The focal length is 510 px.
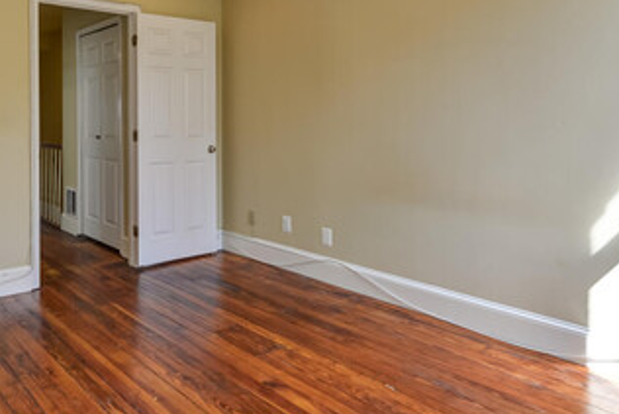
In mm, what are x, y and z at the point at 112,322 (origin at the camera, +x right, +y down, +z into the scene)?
(-1184, 676, 3028)

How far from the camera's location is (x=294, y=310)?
3.42 meters

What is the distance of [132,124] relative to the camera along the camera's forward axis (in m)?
3.95

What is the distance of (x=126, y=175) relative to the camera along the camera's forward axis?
4163 millimetres

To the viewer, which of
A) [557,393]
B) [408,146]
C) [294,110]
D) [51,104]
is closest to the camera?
[557,393]

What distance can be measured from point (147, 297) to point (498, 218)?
7.27 ft

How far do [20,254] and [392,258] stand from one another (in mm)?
2536

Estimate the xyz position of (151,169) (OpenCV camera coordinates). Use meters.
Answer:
(-1.31, -0.31, 4.05)

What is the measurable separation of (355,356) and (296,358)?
30 centimetres

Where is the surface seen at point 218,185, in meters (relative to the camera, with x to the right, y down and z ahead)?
(-0.85, -0.21, 4.62)

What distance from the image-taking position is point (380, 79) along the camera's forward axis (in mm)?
3485

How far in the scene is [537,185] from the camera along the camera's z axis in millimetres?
2951

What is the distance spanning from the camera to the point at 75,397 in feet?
7.34

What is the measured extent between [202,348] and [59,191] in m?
3.43

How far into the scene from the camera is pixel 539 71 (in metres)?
2.84

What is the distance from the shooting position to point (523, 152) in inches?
117

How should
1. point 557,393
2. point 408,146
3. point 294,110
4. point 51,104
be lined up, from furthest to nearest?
1. point 51,104
2. point 294,110
3. point 408,146
4. point 557,393

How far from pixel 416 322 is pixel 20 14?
3.26m

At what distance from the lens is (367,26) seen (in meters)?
3.50

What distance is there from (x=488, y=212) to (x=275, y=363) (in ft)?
4.73

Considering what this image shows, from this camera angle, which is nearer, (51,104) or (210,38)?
(210,38)
